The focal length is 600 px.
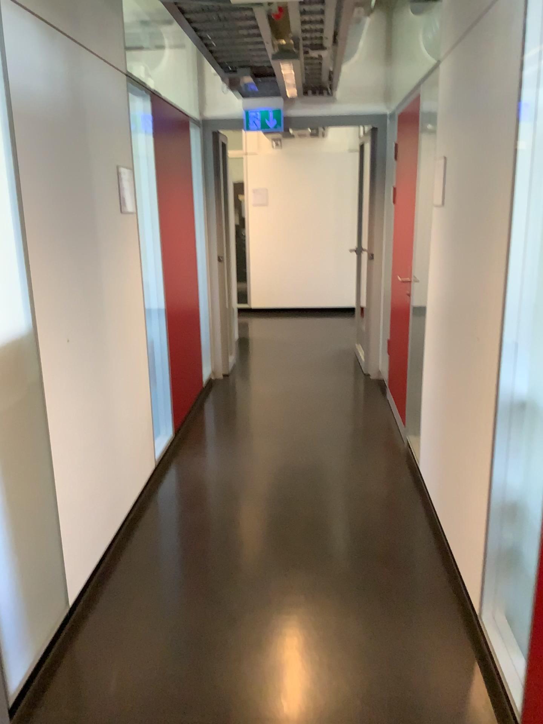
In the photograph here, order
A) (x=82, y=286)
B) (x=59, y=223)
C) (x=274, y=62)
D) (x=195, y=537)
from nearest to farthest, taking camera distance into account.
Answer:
(x=59, y=223) → (x=82, y=286) → (x=195, y=537) → (x=274, y=62)

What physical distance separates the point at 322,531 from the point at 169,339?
170 centimetres

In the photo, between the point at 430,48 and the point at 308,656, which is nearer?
the point at 308,656

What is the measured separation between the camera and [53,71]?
213 cm

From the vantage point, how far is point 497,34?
6.11ft

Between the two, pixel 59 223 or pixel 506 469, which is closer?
pixel 506 469

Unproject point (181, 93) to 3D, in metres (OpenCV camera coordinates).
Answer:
(-0.72, -2.11, 4.87)

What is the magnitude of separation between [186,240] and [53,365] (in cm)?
248

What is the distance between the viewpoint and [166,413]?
393 cm

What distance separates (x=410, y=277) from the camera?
3664mm

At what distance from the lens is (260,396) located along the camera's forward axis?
15.9 ft

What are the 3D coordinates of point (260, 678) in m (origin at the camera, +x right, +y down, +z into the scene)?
(-0.03, 1.07, 1.98)

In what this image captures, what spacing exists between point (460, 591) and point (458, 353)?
2.94ft

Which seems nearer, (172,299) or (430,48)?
(430,48)

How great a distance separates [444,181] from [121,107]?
1.55 metres

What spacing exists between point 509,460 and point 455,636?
71 cm

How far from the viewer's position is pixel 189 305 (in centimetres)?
462

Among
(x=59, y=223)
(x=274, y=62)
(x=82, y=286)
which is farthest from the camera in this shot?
(x=274, y=62)

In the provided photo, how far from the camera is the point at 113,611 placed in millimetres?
2328

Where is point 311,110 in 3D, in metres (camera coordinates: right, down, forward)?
(0.33, -1.98, 4.88)

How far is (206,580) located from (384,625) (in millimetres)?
746

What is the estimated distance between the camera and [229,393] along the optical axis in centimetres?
491

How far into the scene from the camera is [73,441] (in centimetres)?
232
